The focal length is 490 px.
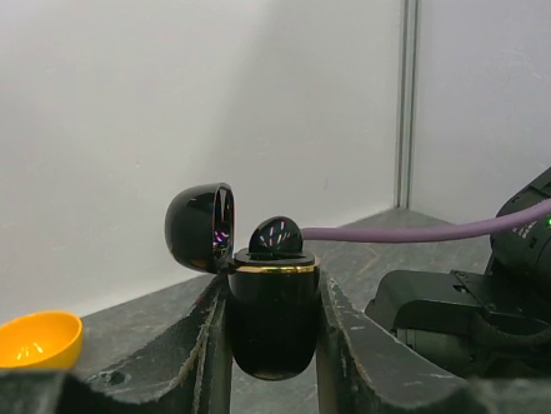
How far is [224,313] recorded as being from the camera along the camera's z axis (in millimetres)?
116

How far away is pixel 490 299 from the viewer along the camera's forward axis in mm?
260

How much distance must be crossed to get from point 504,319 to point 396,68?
0.851 m

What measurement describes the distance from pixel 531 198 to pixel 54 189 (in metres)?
0.611

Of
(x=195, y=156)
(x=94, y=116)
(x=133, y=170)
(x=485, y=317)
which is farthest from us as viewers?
(x=195, y=156)

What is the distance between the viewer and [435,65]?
3.185 feet

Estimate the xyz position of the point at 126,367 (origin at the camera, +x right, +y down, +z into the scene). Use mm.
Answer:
(-25, 27, 82)

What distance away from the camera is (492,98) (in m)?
0.888

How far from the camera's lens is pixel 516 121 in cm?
86.2

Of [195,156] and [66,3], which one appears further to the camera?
[195,156]

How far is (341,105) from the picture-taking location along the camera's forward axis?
3.120 feet

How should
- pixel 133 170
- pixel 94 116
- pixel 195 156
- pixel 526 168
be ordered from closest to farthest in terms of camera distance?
pixel 94 116
pixel 133 170
pixel 195 156
pixel 526 168

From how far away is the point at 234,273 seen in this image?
118mm

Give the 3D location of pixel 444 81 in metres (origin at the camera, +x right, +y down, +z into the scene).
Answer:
(0.332, -0.245, 0.965)

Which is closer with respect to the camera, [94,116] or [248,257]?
[248,257]

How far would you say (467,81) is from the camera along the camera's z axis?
0.922m

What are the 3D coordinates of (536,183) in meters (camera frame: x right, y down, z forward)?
(0.148, -0.013, 0.274)

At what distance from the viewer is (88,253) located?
0.731m

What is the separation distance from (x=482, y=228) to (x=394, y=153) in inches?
33.17

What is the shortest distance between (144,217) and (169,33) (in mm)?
277

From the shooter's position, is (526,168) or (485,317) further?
(526,168)

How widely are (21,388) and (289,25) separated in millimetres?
867

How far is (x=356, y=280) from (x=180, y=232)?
2.246 feet
